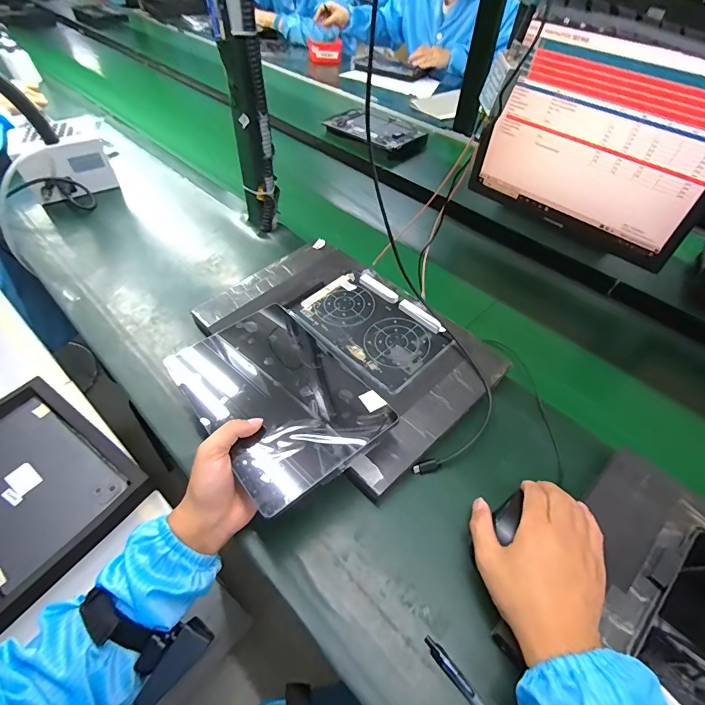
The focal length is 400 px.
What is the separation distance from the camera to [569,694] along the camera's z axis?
28.4 cm

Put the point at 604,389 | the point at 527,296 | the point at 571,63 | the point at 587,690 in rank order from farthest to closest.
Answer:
the point at 527,296 → the point at 604,389 → the point at 571,63 → the point at 587,690

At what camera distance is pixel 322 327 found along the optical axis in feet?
1.883

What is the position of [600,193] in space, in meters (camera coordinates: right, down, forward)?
(0.394, -0.253, 0.644)

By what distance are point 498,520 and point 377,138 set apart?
966mm

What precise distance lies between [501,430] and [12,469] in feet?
2.179

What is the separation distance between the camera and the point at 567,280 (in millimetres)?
809

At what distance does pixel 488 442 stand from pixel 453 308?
9.35 inches

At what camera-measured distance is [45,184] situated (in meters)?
0.781

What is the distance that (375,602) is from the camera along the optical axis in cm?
39.1

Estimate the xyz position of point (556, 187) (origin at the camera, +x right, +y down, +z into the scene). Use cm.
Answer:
(34.7, -28.2, 69.0)

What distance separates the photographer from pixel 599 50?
0.565m

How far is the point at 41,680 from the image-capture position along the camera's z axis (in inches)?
12.84

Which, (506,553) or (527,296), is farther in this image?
(527,296)

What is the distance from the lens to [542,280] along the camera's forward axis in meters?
0.832

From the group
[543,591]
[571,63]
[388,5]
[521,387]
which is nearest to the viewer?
[543,591]

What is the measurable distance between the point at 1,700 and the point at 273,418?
29.1 cm

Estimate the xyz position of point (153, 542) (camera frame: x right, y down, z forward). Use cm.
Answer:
(-18.6, 17.7, 37.7)

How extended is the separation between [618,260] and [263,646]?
114.2 centimetres

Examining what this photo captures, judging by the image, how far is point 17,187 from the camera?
29.40 inches

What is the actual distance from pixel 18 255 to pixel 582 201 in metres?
0.971

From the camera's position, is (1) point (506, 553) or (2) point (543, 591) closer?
(2) point (543, 591)

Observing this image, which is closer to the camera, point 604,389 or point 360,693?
point 360,693
